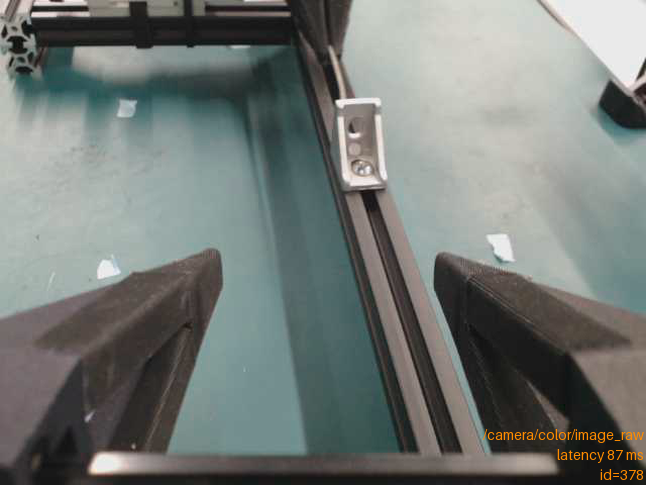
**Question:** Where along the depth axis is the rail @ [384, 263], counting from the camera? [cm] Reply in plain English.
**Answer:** From where the picture was taken, the rail @ [384, 263] is about 22.9cm away.

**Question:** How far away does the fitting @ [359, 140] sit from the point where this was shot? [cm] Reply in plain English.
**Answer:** Seen from the camera, the fitting @ [359, 140] lies at a depth of 26.0cm.

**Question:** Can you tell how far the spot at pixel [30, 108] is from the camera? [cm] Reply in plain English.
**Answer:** The spot at pixel [30, 108] appears at a camera distance of 34.7cm.

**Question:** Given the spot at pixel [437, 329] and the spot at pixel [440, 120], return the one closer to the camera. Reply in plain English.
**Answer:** Of the two, the spot at pixel [437, 329] and the spot at pixel [440, 120], the one nearest the camera is the spot at pixel [437, 329].

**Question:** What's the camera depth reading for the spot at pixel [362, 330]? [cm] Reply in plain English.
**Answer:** The z-distance from the camera to the spot at pixel [362, 330] is 25.0cm.

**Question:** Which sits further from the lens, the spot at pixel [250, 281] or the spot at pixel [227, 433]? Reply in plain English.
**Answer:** Between the spot at pixel [227, 433] and the spot at pixel [250, 281], the object deeper in the scene is the spot at pixel [250, 281].

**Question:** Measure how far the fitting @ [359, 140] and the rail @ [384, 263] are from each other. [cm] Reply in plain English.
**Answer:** The 3D distance between the fitting @ [359, 140] and the rail @ [384, 263] comes to 5.8cm.

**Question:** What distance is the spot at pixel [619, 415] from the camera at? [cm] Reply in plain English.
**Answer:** From where the picture was taken, the spot at pixel [619, 415] is about 8.1cm away.

